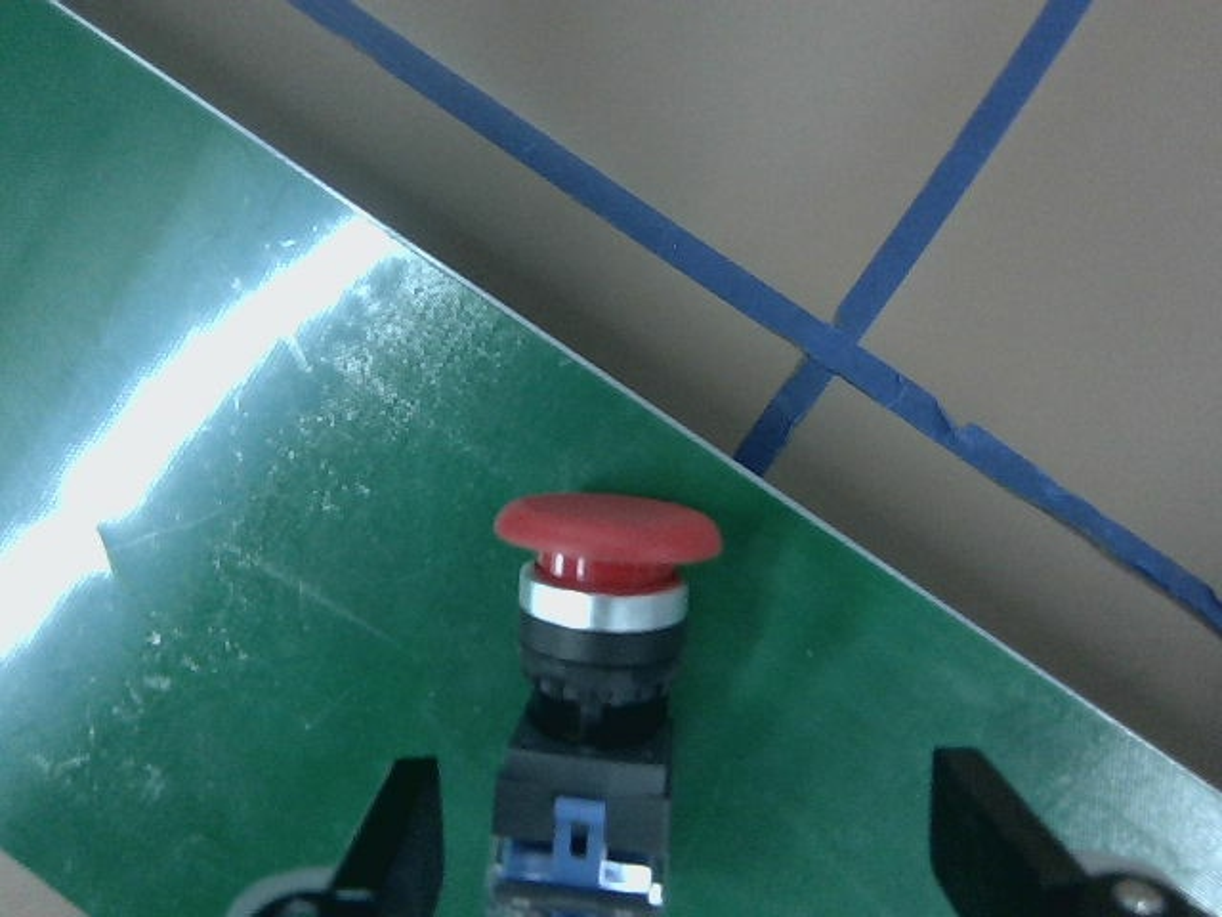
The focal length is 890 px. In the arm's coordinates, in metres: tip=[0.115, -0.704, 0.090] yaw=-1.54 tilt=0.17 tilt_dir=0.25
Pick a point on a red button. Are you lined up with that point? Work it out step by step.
Red button: at (600, 543)
Going straight down, the gripper lands at: (680, 778)
Gap right in the image ≈ -0.014 m
Gap up in the image ≈ 0.043 m
Image right, in the arm's axes = (cos(yaw), sin(yaw)) = (cos(-1.54), sin(-1.54)) = (0.031, -1.000)
Image up, in the arm's axes = (-sin(yaw), cos(yaw)) = (1.000, 0.031)
Move = gap right × image right + gap up × image up = -0.014 × (0.031, -1.000) + 0.043 × (1.000, 0.031) = (0.043, 0.015) m
Goal = tip + move = (0.115, -0.704) + (0.043, 0.015) = (0.158, -0.689) m
Length of the move = √(0.043² + 0.015²) = 0.046 m
Lined up (within 0.02 m)? 0.046 ≥ 0.02, so no
